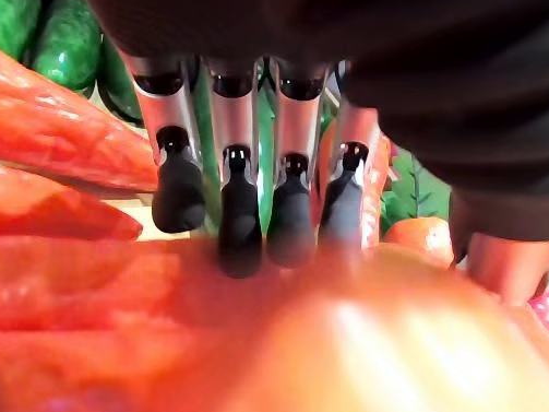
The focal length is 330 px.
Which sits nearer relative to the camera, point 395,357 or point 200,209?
point 395,357

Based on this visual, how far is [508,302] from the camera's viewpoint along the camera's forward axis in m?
0.07

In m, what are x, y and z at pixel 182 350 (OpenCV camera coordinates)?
(-0.017, 0.027, 0.063)

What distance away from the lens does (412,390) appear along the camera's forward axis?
53mm

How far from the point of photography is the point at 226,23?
0.149 feet

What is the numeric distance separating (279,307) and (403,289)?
27mm

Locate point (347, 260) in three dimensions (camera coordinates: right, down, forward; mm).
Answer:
(17, 13, 76)

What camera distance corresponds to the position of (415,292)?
69 mm

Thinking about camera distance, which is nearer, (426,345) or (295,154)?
(426,345)

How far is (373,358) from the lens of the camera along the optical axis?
0.06 metres

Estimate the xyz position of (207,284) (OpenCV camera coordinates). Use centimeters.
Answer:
(-1.5, 1.8, 7.6)

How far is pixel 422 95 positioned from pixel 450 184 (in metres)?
0.02

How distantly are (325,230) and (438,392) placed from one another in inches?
2.05

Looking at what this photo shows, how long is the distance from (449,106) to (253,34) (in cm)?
3.4

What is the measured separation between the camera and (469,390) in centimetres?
5.6

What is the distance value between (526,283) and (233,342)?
0.218 feet

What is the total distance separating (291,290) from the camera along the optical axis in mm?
72

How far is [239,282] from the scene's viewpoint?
75 millimetres

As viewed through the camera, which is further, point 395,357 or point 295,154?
point 295,154

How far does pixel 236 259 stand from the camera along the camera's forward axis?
86 millimetres
